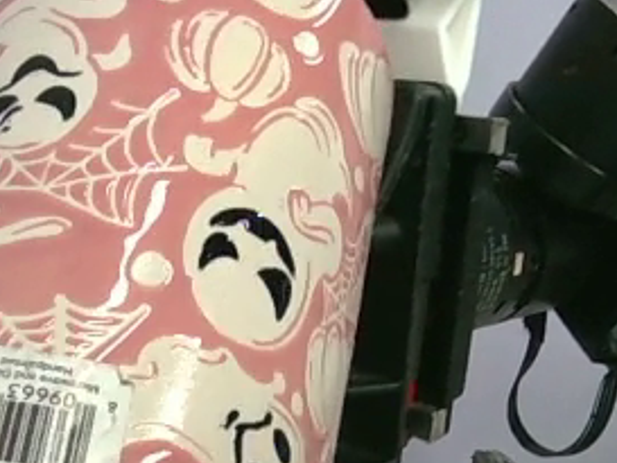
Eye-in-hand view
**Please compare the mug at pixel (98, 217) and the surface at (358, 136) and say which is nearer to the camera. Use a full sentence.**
Measured from the camera, the closer of the mug at pixel (98, 217) and the surface at (358, 136) is the mug at pixel (98, 217).

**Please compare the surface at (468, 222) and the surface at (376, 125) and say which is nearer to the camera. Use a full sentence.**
Measured from the camera, the closer of the surface at (468, 222) and the surface at (376, 125) is the surface at (376, 125).

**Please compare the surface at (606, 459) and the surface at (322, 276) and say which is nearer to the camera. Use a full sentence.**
Measured from the camera, the closer of the surface at (606, 459) and the surface at (322, 276) is the surface at (322, 276).

